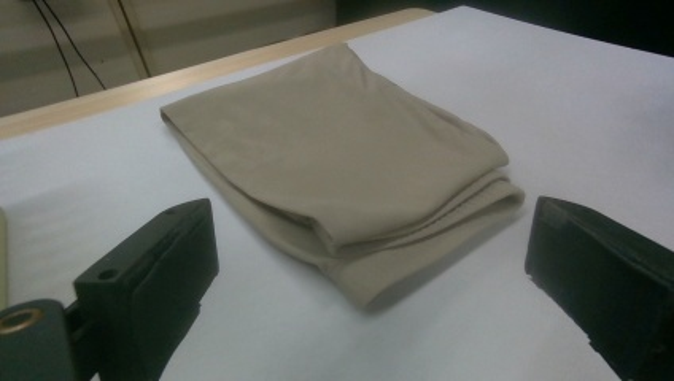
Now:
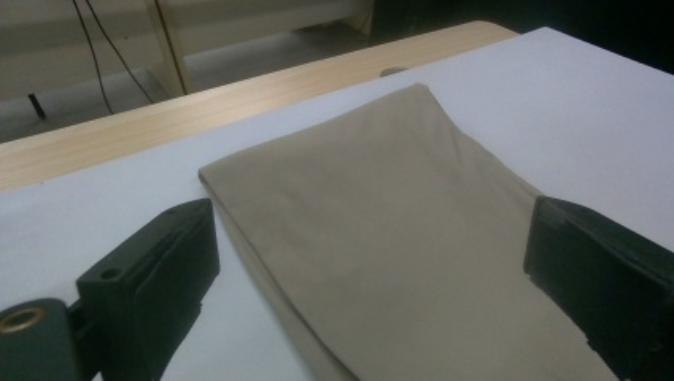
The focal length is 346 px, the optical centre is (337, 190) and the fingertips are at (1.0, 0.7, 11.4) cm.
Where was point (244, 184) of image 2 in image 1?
[196, 115]
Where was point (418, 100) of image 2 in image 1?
[338, 52]
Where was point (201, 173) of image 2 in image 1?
[162, 111]
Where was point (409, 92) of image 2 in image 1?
[331, 48]
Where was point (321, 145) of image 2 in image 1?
[257, 85]
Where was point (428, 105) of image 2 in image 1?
[345, 54]
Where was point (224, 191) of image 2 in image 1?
[182, 121]
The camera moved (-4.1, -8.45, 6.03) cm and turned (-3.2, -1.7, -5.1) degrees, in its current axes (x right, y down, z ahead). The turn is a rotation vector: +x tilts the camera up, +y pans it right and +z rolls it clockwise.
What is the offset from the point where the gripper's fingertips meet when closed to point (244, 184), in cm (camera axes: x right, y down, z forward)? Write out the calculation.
In image 1: (196, 115)
Lens distortion: small
With the camera's turn undone = (196, 115) rotated by (3.2, 1.7, 5.1) degrees = (214, 84)
Shift in y = 84 - 184 = -100 px
Pixels from centre = 84 - 190 = -106 px
Depth = (focal length * move down - pixels from centre * move ahead) / shift = (346 * (-8.45) - (-106) * 6.03) / (-100) = (-2923.7 - (-639.18)) / (-100) = -2284.52 / (-100) = 22.8 cm
Right of the camera = (x - centre x) * depth / focal length = (244 - 337) * 22.8 / 346 = -6.1 cm
Down from the camera = (y - centre y) * depth / focal length = (184 - 190) * 22.8 / 346 = -0.4 cm
Offset = (right, down, depth) - fingertips = (-6.1, -0.4, 22.8) - (1.0, 0.7, 11.4) = (-7.1, -1.1, 11.4) cm
Between the fingers? no
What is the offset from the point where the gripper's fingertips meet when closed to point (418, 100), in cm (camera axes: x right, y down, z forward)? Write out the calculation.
In image 1: (338, 52)
Lens distortion: small
With the camera's turn undone = (338, 52) rotated by (3.2, 1.7, 5.1) degrees = (362, 30)
Shift in y = 30 - 100 = -70 px
Pixels from centre = 30 - 190 = -160 px
Depth = (focal length * move down - pixels from centre * move ahead) / shift = (346 * (-8.45) - (-160) * 6.03) / (-70) = (-2923.7 - (-964.8)) / (-70) = -1958.9 / (-70) = 28.0 cm
Right of the camera = (x - centre x) * depth / focal length = (418 - 337) * 28.0 / 346 = 6.6 cm
Down from the camera = (y - centre y) * depth / focal length = (100 - 190) * 28.0 / 346 = -7.3 cm
Offset = (right, down, depth) - fingertips = (6.6, -7.3, 28.0) - (1.0, 0.7, 11.4) = (5.6, -8.0, 16.6) cm
Between the fingers? no
